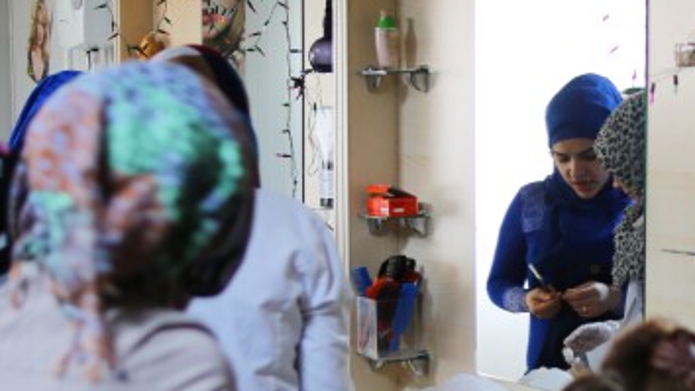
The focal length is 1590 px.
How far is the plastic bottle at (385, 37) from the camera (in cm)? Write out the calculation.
Edge pixels: (385, 11), (389, 68)
Physical span ≈ 13.6 cm
Span in the image = √((389 - 385)² + (68 - 11)²) = 57 px
Distance = focal length × physical span / span in the image = 1590 × 13.6 / 57 = 379.4 cm
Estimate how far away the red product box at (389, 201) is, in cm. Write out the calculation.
Edge pixels: (365, 201), (419, 201)
Physical span ≈ 13.1 cm
Span in the image = 419 - 365 = 54 px
Distance = focal length × physical span / span in the image = 1590 × 13.1 / 54 = 385.7 cm
